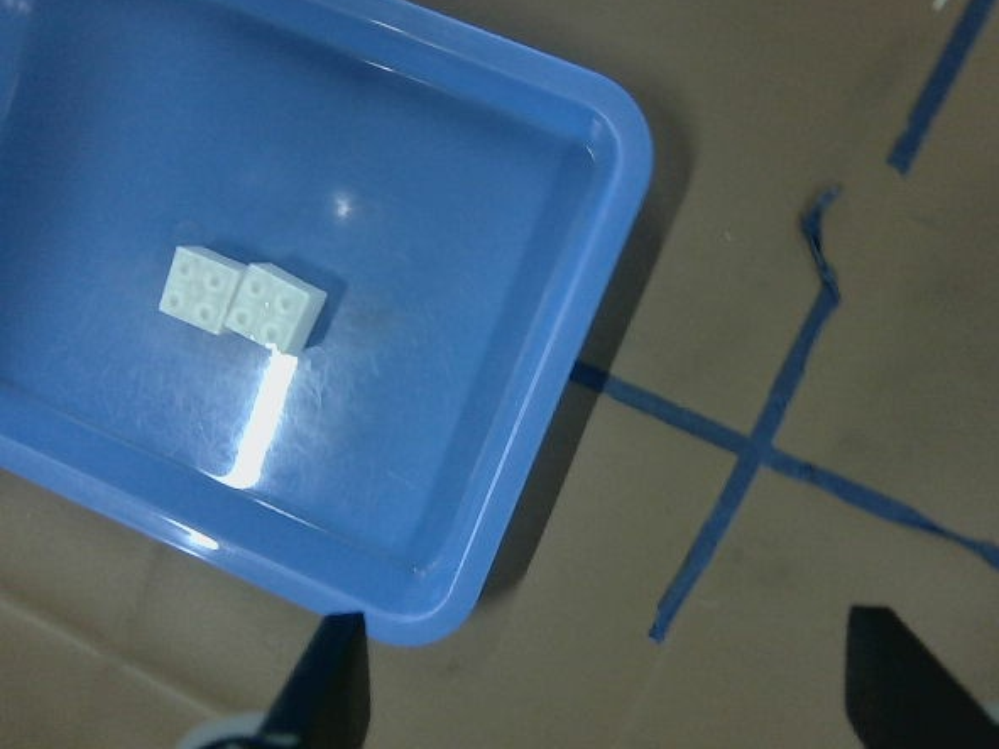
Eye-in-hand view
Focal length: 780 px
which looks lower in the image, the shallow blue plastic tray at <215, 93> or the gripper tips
The gripper tips.

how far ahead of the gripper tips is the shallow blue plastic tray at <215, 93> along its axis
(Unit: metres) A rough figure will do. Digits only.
0.22

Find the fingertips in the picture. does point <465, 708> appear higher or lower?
Lower.

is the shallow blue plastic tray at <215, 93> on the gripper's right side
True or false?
False.

